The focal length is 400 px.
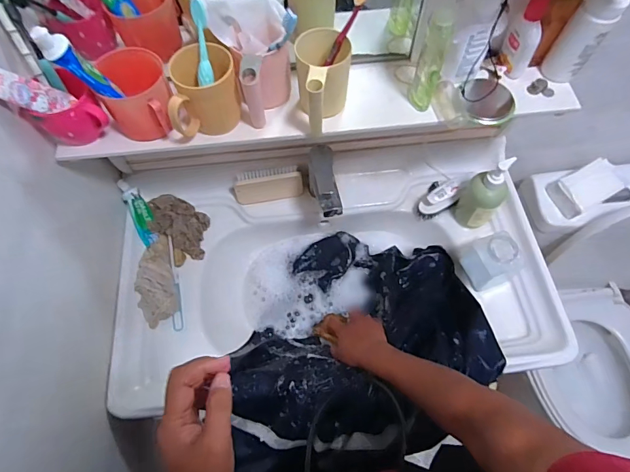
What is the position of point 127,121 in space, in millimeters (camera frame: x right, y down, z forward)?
(-265, -162, 565)

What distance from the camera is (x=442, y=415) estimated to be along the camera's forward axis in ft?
1.58

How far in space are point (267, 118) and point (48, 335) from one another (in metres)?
0.43

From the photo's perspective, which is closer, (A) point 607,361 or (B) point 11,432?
(B) point 11,432

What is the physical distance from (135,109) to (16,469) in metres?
0.46

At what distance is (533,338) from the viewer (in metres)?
0.74

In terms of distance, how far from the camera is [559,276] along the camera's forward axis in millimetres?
1253

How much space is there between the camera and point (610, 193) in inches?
35.93

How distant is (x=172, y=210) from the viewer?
84.4cm

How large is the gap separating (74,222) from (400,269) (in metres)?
0.59

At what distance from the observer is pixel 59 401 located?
543 millimetres

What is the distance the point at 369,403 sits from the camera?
2.127 feet

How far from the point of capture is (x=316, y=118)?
0.55 metres

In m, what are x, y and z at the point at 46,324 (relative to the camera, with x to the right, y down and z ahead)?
(-0.361, 0.119, 0.538)

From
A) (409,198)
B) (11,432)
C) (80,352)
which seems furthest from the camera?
(409,198)

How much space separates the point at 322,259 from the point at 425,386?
1.419ft

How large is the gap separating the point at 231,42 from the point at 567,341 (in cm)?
73.5

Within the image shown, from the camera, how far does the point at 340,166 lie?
870 millimetres

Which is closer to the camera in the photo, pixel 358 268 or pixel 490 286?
pixel 490 286

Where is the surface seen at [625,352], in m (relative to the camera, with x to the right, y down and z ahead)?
(0.893, 0.333, 1.140)

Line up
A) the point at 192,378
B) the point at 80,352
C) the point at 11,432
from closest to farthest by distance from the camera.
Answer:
1. the point at 192,378
2. the point at 11,432
3. the point at 80,352

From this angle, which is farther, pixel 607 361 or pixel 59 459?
pixel 607 361

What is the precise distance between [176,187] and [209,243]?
141 millimetres
